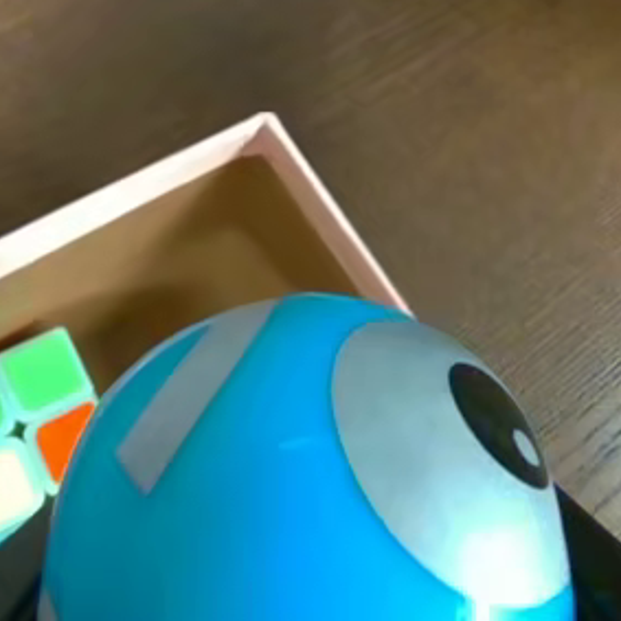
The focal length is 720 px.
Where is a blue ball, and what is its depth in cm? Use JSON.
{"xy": [306, 477], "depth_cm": 5.7}
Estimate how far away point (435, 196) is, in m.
0.28
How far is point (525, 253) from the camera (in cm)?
28.0
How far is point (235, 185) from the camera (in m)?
0.18
